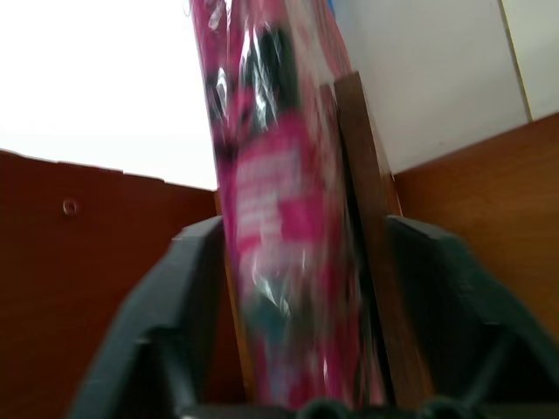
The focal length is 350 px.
How much extra depth does point <538, 190> have over the book near <279, 218>, in cm? Number only.
14.5
Can you tell how far point <482, 211> is from the camera, in cm? Number only.
25.9
When you look at this photo, can you tell me which of the two, point <238, 65> or point <505, 169>, is positioned farther away from the camera that took it?
point <505, 169>
Tell me which of point <294, 333> and point <515, 31> is more distant from the lens.
point <515, 31>
quick q: point <462, 271> under 10 centimetres from the cam? Answer yes or no.
Yes.
If I drew a straight line from the book near <279, 218> to point <462, 271>, how long would it be, in cm? Number only.
4.0
Estimate how far point <505, 169> lies from point <482, 211> in the physical scene. Answer in cm. Number only.
3.5
Let me check the distance from point <294, 333> to point <538, 190>. Answer in cm. Number only.
22.6
